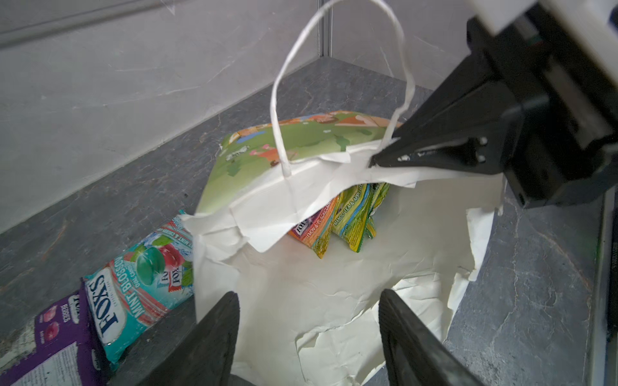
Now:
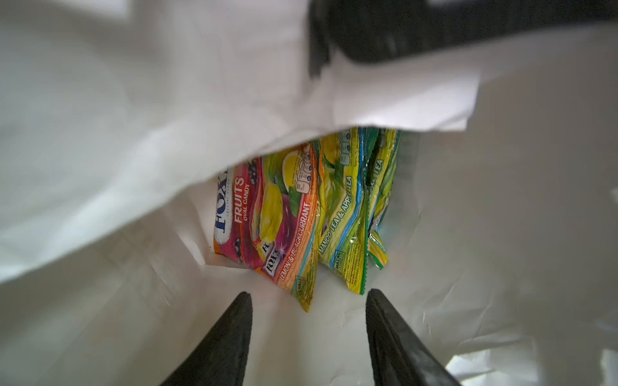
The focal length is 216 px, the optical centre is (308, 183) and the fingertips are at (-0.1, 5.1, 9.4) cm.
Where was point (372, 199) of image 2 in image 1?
[374, 197]
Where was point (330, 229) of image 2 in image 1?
[344, 211]
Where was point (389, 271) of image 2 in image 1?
[376, 240]
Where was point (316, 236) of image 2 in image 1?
[334, 214]
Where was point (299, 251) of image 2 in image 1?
[322, 222]
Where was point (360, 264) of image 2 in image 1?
[360, 234]
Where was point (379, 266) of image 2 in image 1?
[370, 237]
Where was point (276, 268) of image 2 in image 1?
[304, 230]
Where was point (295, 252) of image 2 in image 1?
[320, 222]
